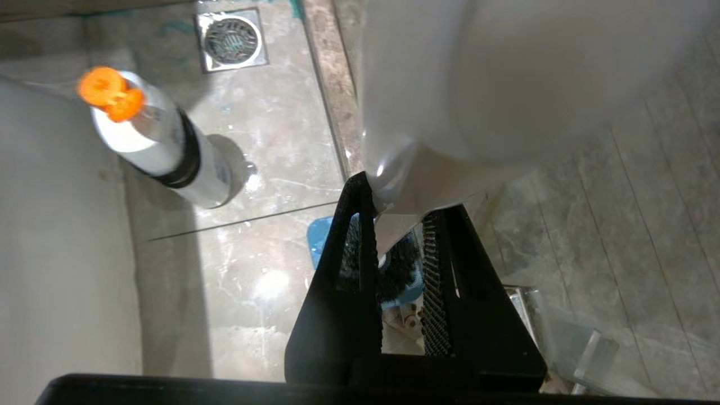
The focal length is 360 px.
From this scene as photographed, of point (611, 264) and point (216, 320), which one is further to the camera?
point (611, 264)

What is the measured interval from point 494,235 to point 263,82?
0.428 meters

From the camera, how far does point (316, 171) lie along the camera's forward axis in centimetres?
55.1

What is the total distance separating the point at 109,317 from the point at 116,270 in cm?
5.8

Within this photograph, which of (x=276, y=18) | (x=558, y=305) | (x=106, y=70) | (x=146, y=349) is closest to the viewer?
(x=106, y=70)

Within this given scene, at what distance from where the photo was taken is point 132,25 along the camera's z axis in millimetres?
567

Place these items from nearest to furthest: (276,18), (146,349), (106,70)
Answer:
(106,70) → (146,349) → (276,18)

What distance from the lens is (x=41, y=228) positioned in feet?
1.109

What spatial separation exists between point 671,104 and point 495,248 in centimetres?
45.0

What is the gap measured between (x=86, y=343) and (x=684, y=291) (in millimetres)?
815

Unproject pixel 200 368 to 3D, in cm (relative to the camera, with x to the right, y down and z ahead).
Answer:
(-21.4, 21.8, 48.0)

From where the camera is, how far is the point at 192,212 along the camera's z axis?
516 millimetres

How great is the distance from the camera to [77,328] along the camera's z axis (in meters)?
0.365

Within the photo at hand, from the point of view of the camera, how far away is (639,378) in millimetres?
535

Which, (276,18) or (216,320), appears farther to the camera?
(276,18)

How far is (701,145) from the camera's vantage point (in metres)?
0.628

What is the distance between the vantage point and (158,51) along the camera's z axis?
563 millimetres

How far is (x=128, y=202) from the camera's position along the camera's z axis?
0.506 metres

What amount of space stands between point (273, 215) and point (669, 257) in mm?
625

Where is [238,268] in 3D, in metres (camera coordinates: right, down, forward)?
(-0.173, 0.089, 0.510)

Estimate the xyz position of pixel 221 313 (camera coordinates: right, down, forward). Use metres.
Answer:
(-0.191, 0.149, 0.496)

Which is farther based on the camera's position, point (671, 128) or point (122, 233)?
point (671, 128)

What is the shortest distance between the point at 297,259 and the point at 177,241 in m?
0.168
